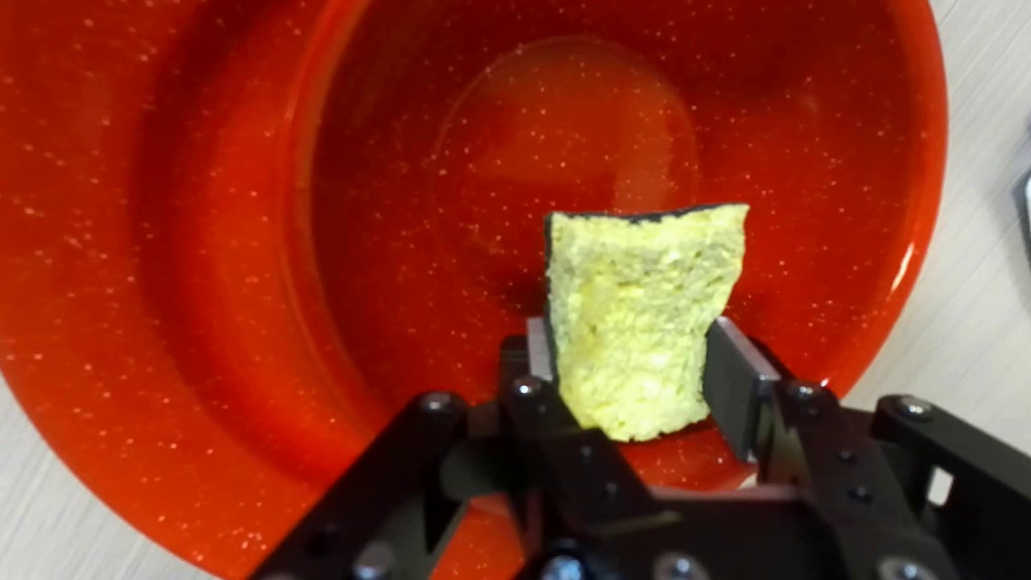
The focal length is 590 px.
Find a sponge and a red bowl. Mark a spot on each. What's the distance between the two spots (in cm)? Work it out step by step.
Sponge: pixel (642, 268), depth ≈ 15.1 cm
Red bowl: pixel (291, 163), depth ≈ 13.8 cm
Gap across the image ≈ 8.8 cm
Depth gap = 15.1 - 13.8 = 1.3 cm
Straight-line distance = √(gap across the image² + depth gap²) = √(8.8² + 1.3²) = 8.9 cm
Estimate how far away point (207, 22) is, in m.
0.149
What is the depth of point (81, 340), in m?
0.157
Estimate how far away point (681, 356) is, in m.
0.160
